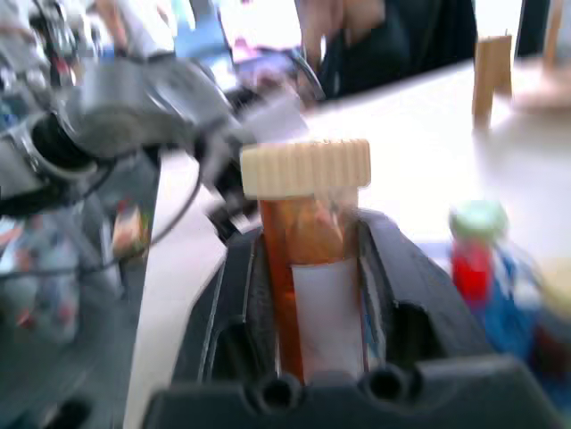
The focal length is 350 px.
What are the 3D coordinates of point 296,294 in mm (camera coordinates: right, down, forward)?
(4, 20, 87)

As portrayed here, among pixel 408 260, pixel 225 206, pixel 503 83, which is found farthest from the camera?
pixel 503 83

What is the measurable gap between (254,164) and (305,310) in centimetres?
3.8

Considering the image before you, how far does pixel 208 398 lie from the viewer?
0.051 metres

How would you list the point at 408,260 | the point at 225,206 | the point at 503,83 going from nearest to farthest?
the point at 408,260, the point at 225,206, the point at 503,83

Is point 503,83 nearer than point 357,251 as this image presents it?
No

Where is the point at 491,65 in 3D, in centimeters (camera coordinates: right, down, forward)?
(30.1, -21.3, 49.7)

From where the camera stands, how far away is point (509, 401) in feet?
0.138

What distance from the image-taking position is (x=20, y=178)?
0.297 meters

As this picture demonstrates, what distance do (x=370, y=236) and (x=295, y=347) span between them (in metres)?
0.036

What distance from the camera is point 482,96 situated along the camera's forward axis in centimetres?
51.8

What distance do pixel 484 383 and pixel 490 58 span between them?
57.4cm

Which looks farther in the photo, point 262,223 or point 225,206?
point 225,206

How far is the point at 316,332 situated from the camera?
89 millimetres

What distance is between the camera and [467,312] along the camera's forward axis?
0.060m

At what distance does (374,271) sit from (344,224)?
0.014m

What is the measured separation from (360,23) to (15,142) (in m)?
0.861

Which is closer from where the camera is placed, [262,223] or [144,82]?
[262,223]

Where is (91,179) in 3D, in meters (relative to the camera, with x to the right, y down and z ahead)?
(-0.180, -0.034, 0.332)

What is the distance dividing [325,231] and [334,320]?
2.4 centimetres

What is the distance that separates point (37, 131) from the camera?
28.9 cm

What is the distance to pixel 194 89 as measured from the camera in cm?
26.2

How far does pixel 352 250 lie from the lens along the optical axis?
0.280ft
